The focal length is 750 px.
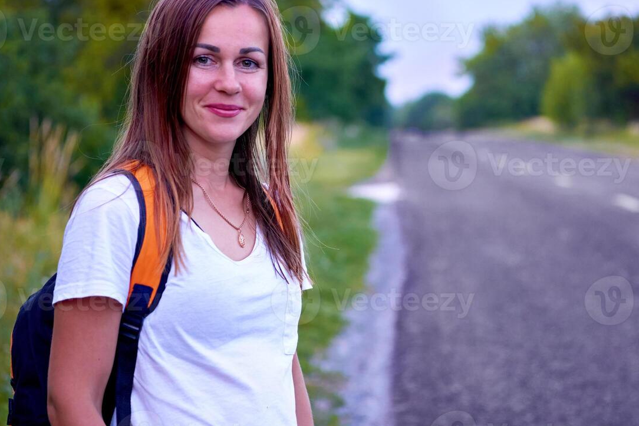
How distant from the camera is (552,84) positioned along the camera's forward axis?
52.8m

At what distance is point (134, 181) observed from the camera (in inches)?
63.9

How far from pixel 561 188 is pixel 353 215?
5713mm

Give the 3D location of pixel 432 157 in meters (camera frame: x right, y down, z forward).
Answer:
(4.76, -2.34, 31.10)

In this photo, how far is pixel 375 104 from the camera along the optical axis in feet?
223

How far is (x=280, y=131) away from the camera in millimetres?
2183

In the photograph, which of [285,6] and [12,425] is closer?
[12,425]

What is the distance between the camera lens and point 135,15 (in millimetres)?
12447

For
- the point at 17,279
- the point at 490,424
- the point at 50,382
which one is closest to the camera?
the point at 50,382

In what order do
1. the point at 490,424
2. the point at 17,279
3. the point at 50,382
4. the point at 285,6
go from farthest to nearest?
the point at 285,6 → the point at 17,279 → the point at 490,424 → the point at 50,382

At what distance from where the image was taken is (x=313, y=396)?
15.7 ft

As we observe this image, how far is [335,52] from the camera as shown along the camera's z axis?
34.6 m

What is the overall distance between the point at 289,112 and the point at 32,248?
475 cm

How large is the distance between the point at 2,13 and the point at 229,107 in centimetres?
717

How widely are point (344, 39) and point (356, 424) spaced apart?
3283cm

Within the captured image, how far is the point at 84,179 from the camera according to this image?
9617 millimetres

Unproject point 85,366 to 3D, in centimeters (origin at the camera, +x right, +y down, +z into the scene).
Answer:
(-49, 32, 157)

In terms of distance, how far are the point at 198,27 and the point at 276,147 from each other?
1.68ft

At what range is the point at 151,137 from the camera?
5.82 feet

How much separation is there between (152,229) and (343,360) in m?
4.19

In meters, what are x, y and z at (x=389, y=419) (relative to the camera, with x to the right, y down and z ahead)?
(0.42, 1.21, 4.44)

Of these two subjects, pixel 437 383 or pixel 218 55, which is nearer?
pixel 218 55

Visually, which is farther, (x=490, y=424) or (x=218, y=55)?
(x=490, y=424)
